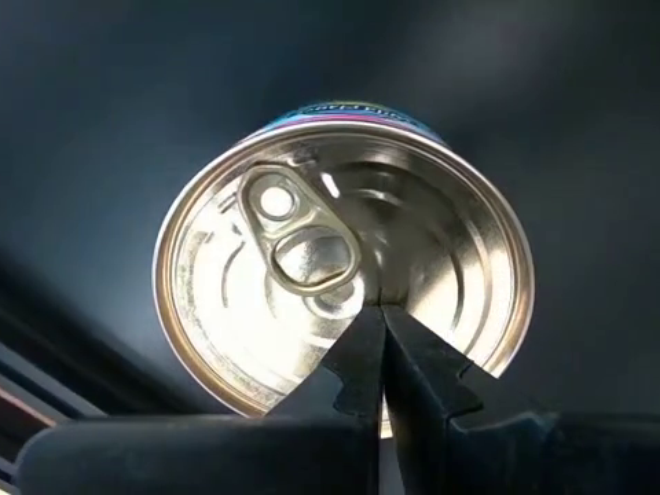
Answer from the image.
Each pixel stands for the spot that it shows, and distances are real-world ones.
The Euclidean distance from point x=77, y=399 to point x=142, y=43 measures 12.7 centimetres.
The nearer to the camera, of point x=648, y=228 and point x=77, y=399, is point x=648, y=228.
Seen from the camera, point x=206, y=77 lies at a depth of 12.0 centimetres.
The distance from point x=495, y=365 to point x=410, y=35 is 8.5 centimetres.
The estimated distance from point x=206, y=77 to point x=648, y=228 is 13.6 centimetres.
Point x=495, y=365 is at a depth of 11.0 centimetres.
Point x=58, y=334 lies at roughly 16.3 centimetres from the camera.
